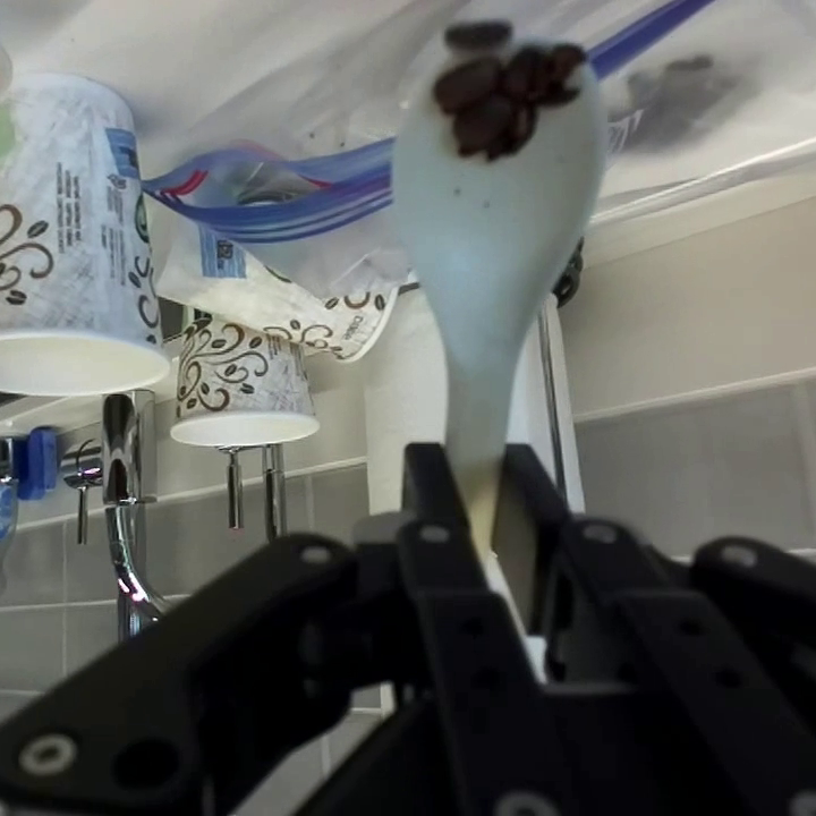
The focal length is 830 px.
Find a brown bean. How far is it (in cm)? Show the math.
Location: (461, 88)
Endpoints: (434, 99), (500, 69)
Apparent size = sqrt((500 - 434)^2 + (99 - 69)^2) = 72 px
Actual size: about 1.1 cm
Distance = focal length * actual size / apparent size = 830 * 1.1 / 72 = 12.7 cm
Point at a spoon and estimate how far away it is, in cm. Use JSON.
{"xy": [492, 217], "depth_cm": 14.6}
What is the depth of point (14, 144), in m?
0.33
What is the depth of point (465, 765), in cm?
7.3
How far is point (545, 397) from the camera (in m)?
0.48
